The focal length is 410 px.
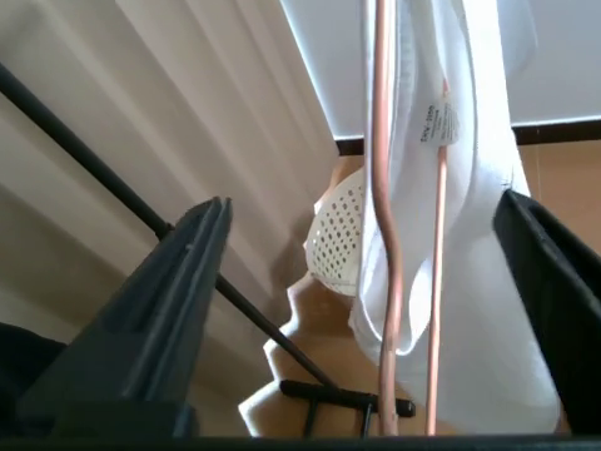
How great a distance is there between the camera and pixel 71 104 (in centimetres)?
66.7

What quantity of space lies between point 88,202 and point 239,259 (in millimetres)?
438

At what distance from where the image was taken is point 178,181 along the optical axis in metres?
0.87

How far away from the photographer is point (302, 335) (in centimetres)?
131.4

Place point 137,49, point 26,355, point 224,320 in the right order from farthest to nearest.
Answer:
point 224,320
point 137,49
point 26,355

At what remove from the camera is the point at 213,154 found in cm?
96.1

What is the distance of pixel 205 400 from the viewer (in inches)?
40.12

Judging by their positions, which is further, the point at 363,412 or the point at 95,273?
the point at 363,412

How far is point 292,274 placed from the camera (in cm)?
135.2

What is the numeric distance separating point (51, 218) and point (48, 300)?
135 millimetres

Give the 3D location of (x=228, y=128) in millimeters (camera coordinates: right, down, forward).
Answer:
(-174, -240, 1005)

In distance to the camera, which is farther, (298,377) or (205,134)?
(298,377)

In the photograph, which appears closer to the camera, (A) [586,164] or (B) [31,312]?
(B) [31,312]

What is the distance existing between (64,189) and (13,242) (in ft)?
0.36

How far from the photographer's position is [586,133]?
4.447 ft

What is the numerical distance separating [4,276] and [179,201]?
33.7 cm

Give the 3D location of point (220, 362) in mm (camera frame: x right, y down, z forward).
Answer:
(-204, 356, 1062)

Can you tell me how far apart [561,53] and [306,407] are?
1.33 m

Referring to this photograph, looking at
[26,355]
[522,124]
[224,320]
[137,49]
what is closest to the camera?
[26,355]

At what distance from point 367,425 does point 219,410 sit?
39.6 centimetres

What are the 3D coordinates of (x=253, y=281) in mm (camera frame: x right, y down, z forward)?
(-129, 156, 1150)

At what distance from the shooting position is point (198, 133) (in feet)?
2.98

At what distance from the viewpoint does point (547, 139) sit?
1.43m
